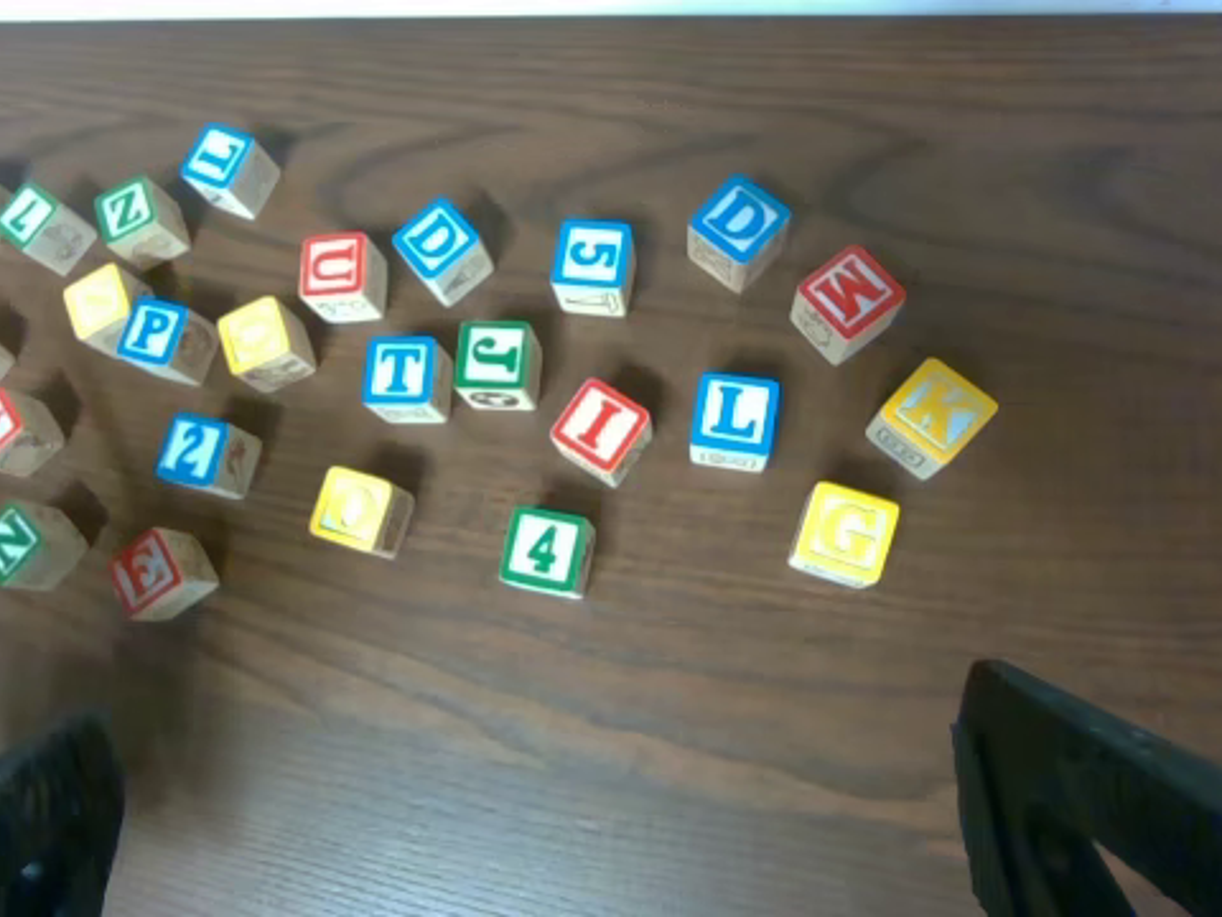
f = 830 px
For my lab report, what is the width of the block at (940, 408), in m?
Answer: around 0.037 m
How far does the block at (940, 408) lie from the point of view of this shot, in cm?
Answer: around 30.1 cm
